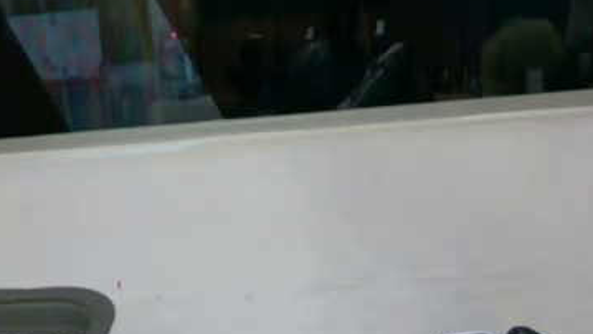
Q: Judge whether pixel (360, 100) lies more than 600 mm away from the camera.
A. Yes
B. No
A: A
Q: Quick one: depth of pixel (195, 313)?
A. 726 mm
B. 224 mm
C. 403 mm
A: A
Q: Camera-to-pixel (66, 96) range?
A. 2334 mm
B. 1266 mm
C. 687 mm
A: C
Q: I want to know how far pixel (316, 27) is from pixel (238, 313).
A. 395 mm
B. 573 mm
A: A
Q: Say the depth of pixel (370, 5).
A. 3342 mm
B. 697 mm
C. 1526 mm
D. 318 mm
A: B
Q: Could you estimate how far pixel (316, 27) is from the camera?
A. 697 mm
B. 1079 mm
C. 291 mm
D. 450 mm
A: A
Q: What's the camera's distance to pixel (238, 313)?
A. 1050 mm
B. 731 mm
A: B
Q: Is pixel (251, 0) in excess of 1000 mm from the lens?
A. Yes
B. No
A: B
